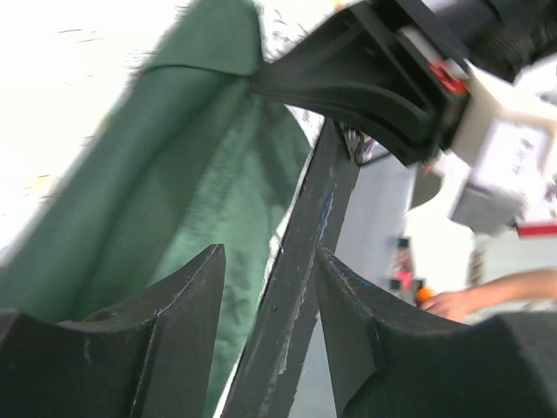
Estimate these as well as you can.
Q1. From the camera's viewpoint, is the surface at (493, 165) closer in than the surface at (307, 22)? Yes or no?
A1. Yes

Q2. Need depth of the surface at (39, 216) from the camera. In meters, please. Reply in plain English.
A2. It's roughly 0.131 m from the lens.

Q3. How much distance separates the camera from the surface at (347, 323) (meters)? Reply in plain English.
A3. Looks like 0.084 m.

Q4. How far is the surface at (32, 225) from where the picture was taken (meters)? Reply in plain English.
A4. Somewhere near 0.129 m.

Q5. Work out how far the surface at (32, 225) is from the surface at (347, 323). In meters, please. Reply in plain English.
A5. It comes to 0.121 m.

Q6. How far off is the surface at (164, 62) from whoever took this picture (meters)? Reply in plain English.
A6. 0.165 m.

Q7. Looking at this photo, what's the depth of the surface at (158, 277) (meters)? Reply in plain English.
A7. About 0.175 m.

